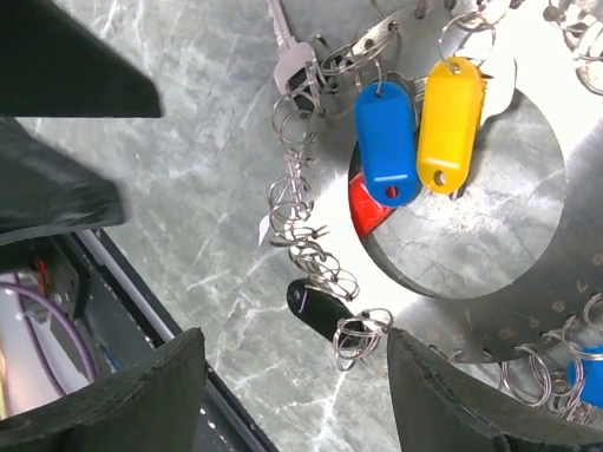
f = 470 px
**If you're looking at the silver key located at 295,53 in the image and want to look at the yellow-headed key located at 456,87 next, which way do you shift your gaze, right or left?**
right

**If the gripper moved left, as seen from its wrist camera, would that carry it toward the yellow-headed key located at 456,87?**
no

